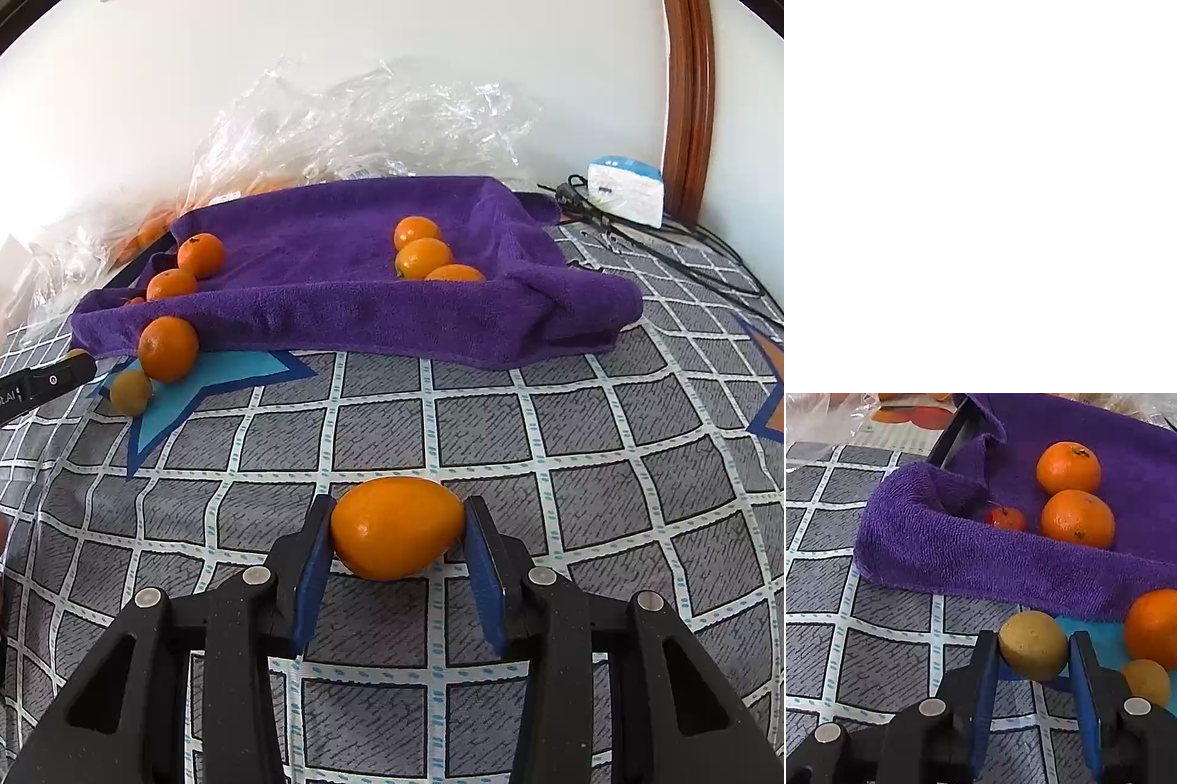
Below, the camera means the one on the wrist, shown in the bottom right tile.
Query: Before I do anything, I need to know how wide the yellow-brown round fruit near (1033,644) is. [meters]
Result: approx. 0.021 meters
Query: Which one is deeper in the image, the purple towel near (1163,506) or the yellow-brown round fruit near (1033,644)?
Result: the purple towel
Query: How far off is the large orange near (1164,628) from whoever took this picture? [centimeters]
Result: approx. 14.2 centimeters
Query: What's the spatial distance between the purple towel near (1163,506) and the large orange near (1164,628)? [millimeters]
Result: approx. 148 millimeters
